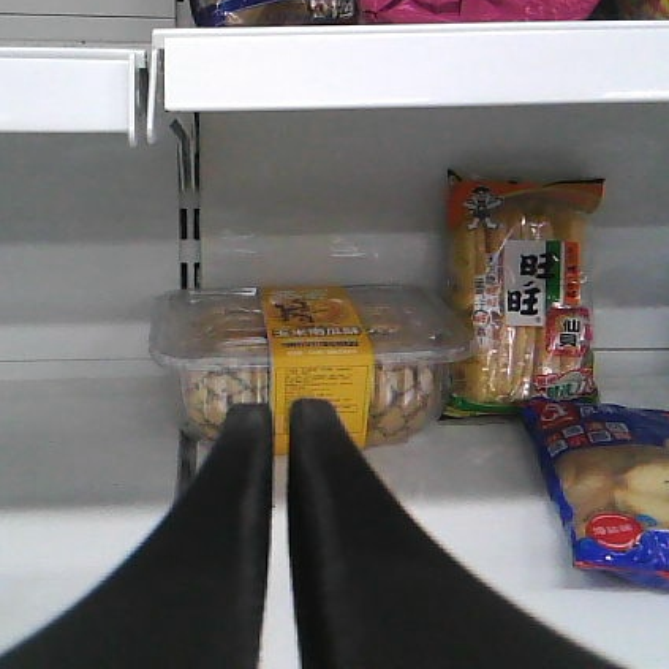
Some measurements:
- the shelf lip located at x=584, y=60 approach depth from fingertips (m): 0.205
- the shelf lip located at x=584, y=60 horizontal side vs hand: right
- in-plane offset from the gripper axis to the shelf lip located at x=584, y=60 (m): right by 0.120; up by 0.037
